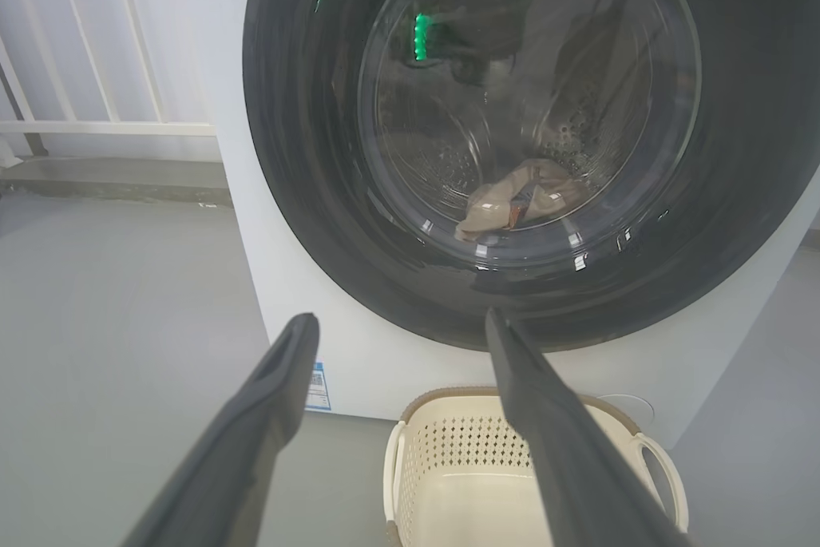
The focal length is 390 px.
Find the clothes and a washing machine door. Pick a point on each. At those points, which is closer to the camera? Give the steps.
Clothes: at (514, 200), depth: about 44.5 cm
Washing machine door: at (301, 132), depth: about 36.0 cm
Comparison: 36.0 < 44.5
Answer: washing machine door
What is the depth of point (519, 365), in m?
0.08
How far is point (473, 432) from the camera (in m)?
0.54
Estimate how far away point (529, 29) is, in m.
0.32
